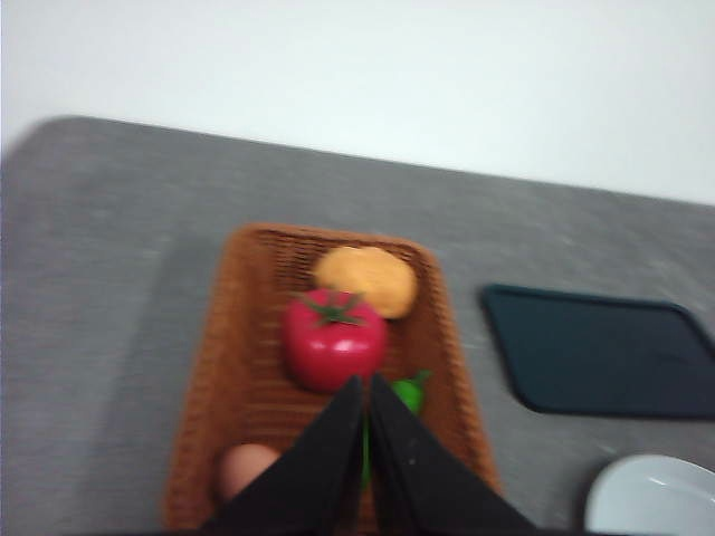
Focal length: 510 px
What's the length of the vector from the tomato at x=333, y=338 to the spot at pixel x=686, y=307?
49.6 cm

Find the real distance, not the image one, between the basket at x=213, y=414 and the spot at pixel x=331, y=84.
49.6 cm

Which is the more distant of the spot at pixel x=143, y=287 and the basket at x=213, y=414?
The spot at pixel x=143, y=287

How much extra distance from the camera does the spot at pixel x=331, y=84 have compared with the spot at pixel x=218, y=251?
15.7 cm

